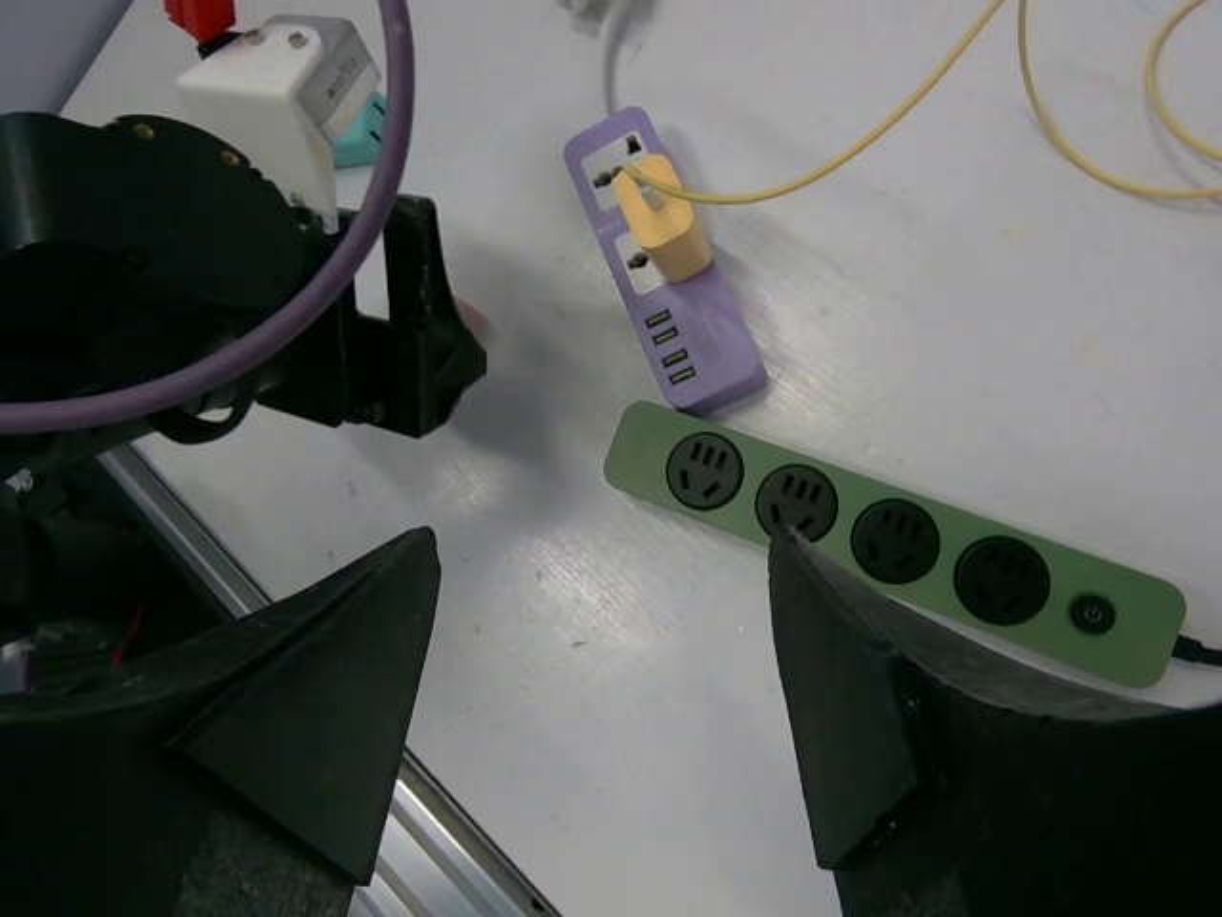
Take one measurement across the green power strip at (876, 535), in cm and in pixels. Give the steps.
Real size ≈ 24.7 cm
Opposite edges: (615, 440), (1173, 643)
Apparent size = sqrt((1173 - 615)^2 + (643 - 440)^2) = 594 px
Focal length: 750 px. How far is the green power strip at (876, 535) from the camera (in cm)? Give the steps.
Depth = focal length * real size / apparent size = 750 * 24.7 / 594 = 31.2 cm
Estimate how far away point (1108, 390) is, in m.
0.334
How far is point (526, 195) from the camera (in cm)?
43.0
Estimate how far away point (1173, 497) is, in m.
0.322
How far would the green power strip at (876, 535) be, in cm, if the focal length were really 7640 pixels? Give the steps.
Depth = focal length * real size / apparent size = 7640 * 24.7 / 594 = 317.7 cm
